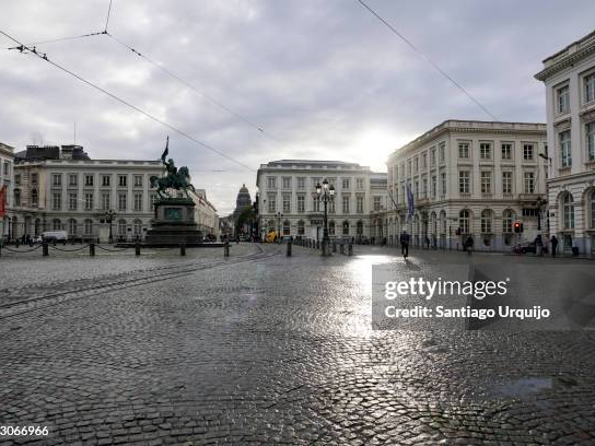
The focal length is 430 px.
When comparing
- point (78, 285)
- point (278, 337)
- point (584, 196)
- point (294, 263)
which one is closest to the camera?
point (278, 337)

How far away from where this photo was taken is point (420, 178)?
58435mm

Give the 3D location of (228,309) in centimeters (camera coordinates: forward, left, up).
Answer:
(744, 119, -150)

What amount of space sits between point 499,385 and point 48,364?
425 centimetres

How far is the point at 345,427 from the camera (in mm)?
2918

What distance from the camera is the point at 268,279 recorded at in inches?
497

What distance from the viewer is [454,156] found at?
5019 centimetres

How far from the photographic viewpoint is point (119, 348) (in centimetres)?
497

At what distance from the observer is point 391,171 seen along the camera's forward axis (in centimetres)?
7027

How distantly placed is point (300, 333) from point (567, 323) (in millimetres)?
4001

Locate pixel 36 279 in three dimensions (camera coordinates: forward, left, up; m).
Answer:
(12.36, 7.33, -1.59)

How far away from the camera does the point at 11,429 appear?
295cm

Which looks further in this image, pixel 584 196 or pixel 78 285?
pixel 584 196

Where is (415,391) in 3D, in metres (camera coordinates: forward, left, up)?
(3.53, -0.98, -1.40)

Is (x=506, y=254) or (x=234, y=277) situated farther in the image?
(x=506, y=254)

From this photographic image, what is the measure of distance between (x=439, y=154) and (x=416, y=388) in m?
52.9

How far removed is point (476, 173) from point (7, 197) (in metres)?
67.4

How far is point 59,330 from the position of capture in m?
5.89

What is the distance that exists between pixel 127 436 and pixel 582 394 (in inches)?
137

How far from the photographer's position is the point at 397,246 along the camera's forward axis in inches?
2286

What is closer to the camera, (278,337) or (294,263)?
(278,337)

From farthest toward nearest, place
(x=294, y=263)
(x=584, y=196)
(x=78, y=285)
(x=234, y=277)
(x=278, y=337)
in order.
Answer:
(x=584, y=196), (x=294, y=263), (x=234, y=277), (x=78, y=285), (x=278, y=337)

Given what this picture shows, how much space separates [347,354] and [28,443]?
2.92 metres
